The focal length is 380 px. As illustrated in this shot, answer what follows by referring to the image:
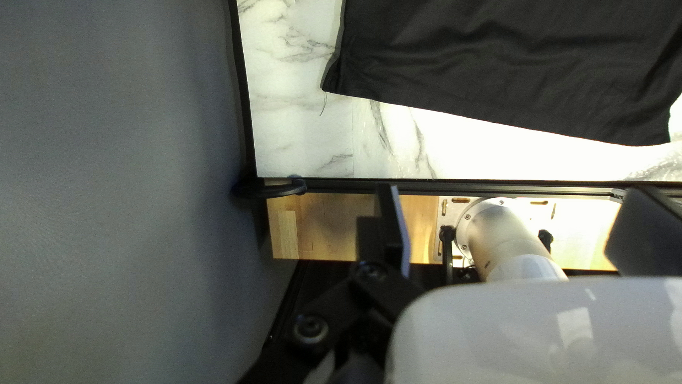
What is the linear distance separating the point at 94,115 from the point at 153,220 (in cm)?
12.5

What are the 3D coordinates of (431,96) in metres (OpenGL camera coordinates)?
(0.124, 0.151, -0.551)

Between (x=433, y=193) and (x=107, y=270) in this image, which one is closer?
(x=107, y=270)

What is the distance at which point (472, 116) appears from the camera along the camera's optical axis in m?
0.557

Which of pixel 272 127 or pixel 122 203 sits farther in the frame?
pixel 272 127

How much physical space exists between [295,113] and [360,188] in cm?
15.2

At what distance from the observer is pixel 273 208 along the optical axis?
66.6cm

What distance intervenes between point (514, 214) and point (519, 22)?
0.837 ft

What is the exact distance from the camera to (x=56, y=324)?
296 mm

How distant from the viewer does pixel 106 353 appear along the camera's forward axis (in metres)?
0.349

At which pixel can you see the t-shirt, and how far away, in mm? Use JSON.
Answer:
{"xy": [497, 64], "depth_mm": 526}

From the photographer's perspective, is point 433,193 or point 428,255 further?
point 428,255

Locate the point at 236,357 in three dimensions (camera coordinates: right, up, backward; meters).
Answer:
(-0.178, -0.257, -0.648)

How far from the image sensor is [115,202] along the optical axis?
0.354 m

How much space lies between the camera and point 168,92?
1.411 ft

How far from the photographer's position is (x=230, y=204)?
0.604 m

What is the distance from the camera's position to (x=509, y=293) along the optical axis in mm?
80

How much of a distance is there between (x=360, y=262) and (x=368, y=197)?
0.528m
